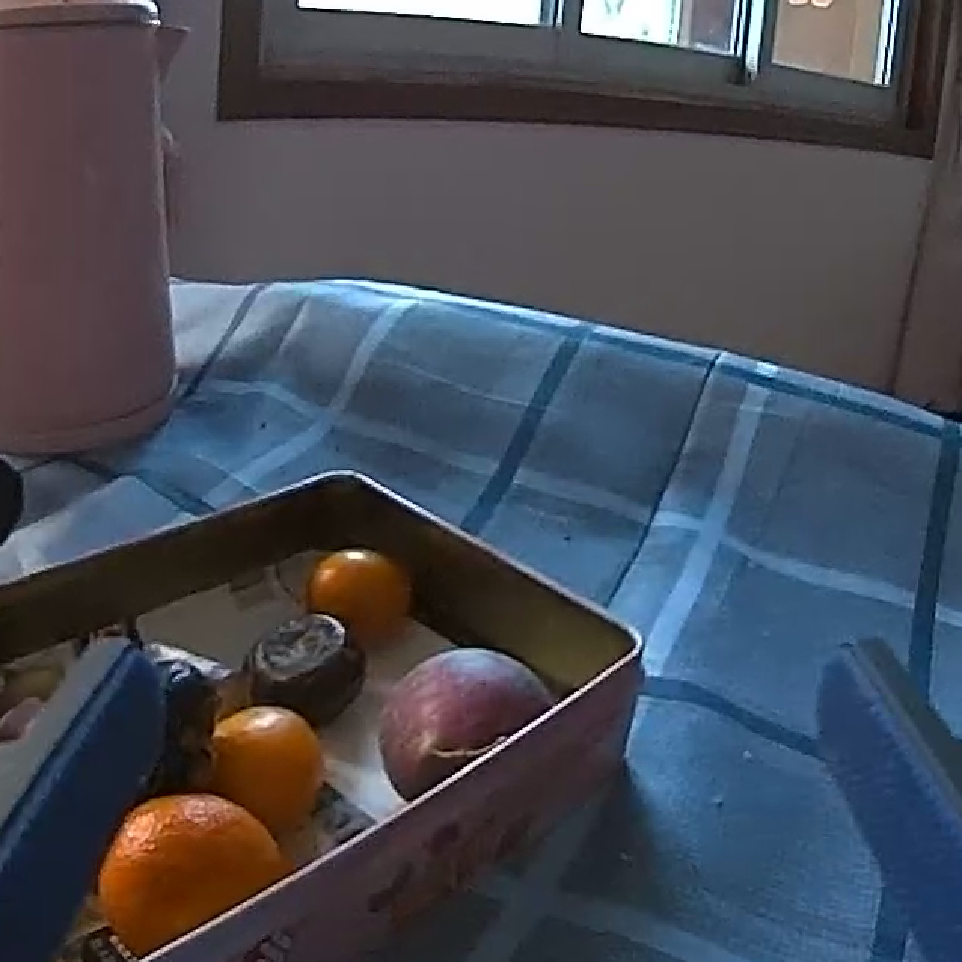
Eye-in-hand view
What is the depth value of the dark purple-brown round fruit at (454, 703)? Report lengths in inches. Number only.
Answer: 9.3
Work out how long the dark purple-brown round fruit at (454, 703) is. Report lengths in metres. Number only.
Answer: 0.047
